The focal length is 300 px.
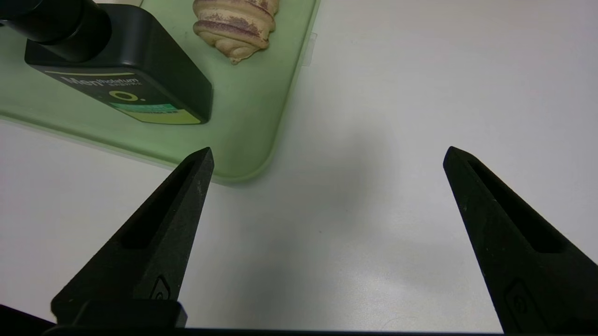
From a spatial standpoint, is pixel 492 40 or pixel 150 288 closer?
pixel 150 288

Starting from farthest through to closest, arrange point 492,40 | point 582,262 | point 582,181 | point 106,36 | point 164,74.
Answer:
point 492,40 → point 582,181 → point 164,74 → point 106,36 → point 582,262

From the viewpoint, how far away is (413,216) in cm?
22.6

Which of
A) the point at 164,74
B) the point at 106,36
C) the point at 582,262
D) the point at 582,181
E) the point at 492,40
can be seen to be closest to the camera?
the point at 582,262

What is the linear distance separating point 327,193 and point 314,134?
4.9 centimetres

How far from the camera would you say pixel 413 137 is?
9.24 inches

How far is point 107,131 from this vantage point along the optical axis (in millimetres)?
253

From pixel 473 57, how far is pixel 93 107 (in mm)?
319

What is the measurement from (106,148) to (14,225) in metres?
0.10

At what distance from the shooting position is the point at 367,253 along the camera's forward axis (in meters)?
0.22

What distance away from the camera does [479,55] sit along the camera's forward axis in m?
0.24

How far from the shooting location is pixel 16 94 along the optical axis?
26.6cm

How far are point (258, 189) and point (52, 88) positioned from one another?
0.21 m

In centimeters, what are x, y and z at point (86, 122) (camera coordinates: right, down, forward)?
(-18.4, -4.1, 25.6)

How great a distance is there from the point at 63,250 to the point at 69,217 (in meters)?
0.03

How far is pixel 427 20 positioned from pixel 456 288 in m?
0.21

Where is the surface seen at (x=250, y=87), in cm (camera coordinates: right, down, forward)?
(-4.2, -6.8, 24.9)

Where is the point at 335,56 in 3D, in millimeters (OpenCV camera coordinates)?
(28, -94, 250)

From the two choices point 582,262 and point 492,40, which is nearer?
point 582,262

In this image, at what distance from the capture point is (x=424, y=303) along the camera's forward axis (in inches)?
8.49

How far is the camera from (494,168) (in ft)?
0.74

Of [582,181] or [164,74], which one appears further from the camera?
[582,181]

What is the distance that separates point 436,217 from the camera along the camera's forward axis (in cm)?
22.4
